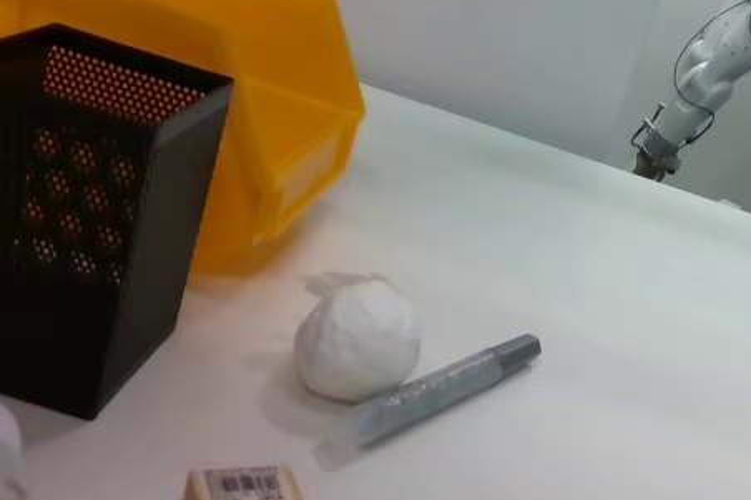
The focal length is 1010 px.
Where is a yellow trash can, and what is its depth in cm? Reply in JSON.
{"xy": [218, 27], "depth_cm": 41.1}
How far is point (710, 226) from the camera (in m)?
0.742
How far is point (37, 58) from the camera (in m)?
0.378
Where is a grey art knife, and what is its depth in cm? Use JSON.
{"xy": [436, 391], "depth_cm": 40.7}
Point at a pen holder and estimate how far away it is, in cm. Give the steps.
Position in the image: (98, 210)
Opposite edges: (36, 405), (121, 46)
Span in pixels = √((121 - 36)² + (405 - 46)²) = 369 px
True span ≈ 13.1 cm
Distance = focal length × true span / span in pixels = 1010 × 13.1 / 369 = 35.9 cm
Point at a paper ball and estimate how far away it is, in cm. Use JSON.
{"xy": [358, 338], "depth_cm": 38.4}
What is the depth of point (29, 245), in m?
0.332
